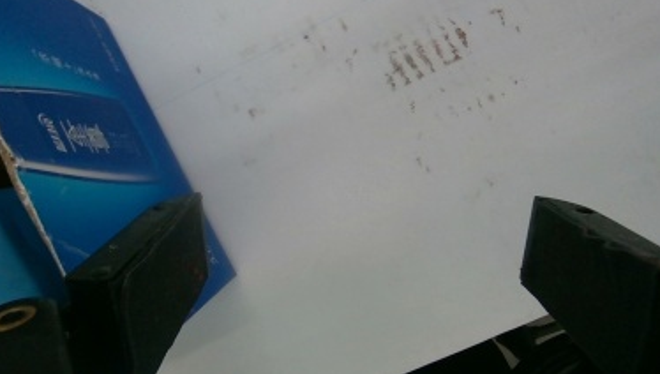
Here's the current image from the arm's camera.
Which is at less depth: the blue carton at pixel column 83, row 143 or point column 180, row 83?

the blue carton at pixel column 83, row 143

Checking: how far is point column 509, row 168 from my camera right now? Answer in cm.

31.3 cm

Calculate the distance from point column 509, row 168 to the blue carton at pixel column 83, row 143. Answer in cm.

30.3 cm

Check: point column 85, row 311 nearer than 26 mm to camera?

no

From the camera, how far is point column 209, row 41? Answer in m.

0.317 m

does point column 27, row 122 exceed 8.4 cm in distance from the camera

yes

